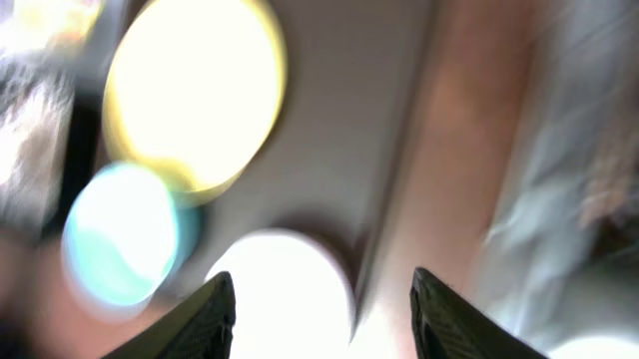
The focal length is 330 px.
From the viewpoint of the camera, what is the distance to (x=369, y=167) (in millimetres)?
267

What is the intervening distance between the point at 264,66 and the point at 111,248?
0.805ft

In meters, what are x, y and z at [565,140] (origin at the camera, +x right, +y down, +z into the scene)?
(0.172, -0.026, 0.221)

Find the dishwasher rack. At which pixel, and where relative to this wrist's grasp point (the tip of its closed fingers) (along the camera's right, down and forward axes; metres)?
[579, 151], offset (0.179, -0.053, 0.123)

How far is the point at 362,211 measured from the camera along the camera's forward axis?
27.0 centimetres

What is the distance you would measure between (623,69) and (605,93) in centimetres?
1.7

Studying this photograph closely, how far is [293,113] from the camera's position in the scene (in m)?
0.285

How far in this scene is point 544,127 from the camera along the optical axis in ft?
0.748

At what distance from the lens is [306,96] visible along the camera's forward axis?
0.281 m

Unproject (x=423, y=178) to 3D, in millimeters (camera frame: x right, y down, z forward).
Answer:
(85, 0, 258)

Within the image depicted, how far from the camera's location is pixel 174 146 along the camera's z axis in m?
0.321

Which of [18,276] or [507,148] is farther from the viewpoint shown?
[18,276]

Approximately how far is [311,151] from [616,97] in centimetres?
21.5

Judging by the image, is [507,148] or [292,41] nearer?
[507,148]

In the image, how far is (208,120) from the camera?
0.308 metres

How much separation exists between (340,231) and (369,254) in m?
0.030

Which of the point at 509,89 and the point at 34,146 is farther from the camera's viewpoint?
the point at 34,146

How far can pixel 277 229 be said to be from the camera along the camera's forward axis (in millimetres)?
294
